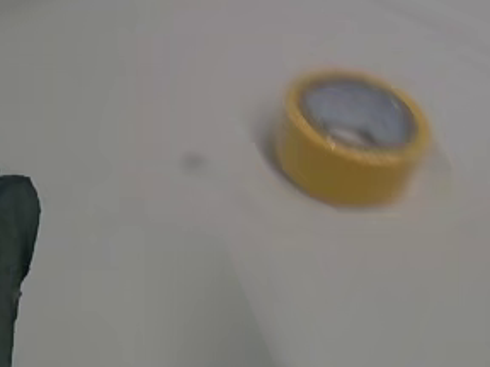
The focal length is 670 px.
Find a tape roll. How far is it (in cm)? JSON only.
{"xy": [354, 136], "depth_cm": 19.8}
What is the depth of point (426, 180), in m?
0.207
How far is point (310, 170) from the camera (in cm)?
19.3
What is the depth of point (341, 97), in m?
0.212
